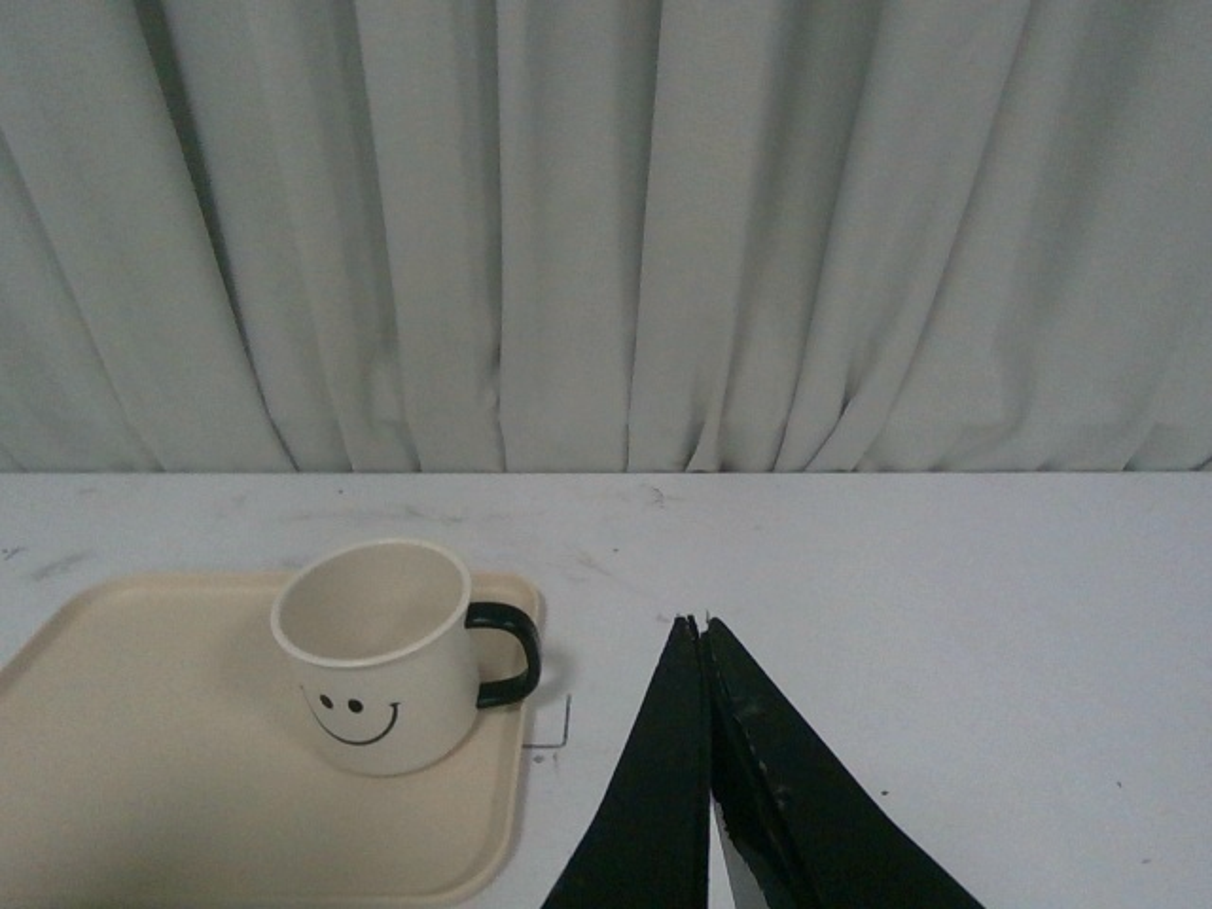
In the real world, how wide is the mug located at 372,620? Round it. Answer: Probably around 11 centimeters.
